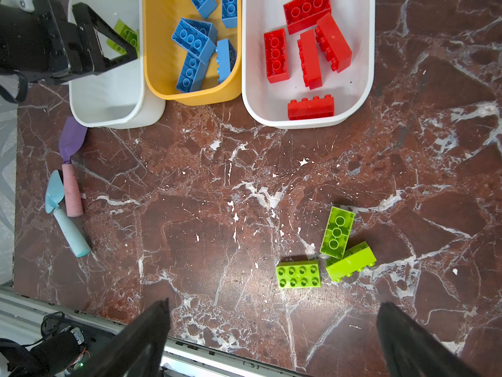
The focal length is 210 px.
Does the robot need to move its hand up or down, as its camera sees things, to point at the blue lego seen at (x=197, y=43)? Format: JSON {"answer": "up"}
Is the green lego seen at (x=297, y=274) at a distance of less than 0.47m from the tips of the gripper fingers? Format: JSON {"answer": true}
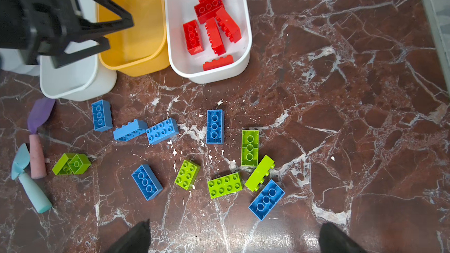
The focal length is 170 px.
Does the robot need to move its hand up or down, as its camera sees things, to point at the red lego seen at (x=227, y=24)? Format: JSON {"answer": "up"}
Is the small green lego seen at (x=190, y=169) at a distance of less than 0.13m from the tips of the gripper fingers? Format: JSON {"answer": false}
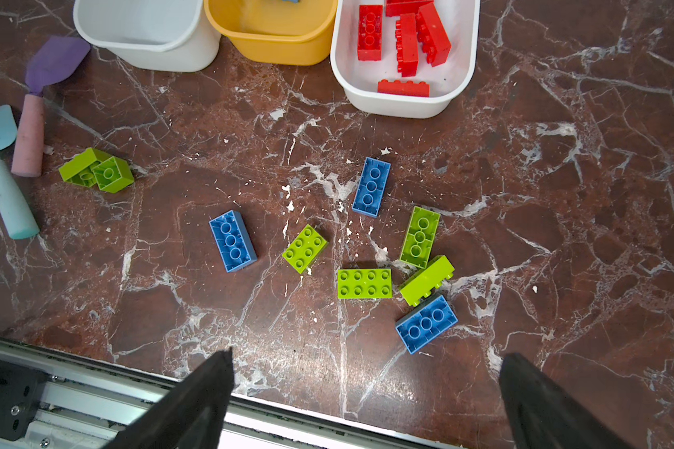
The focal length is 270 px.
Is the green lego seen at (x=306, y=246) at a distance of less than 0.6m from the tips of the gripper fingers? Format: JSON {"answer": true}
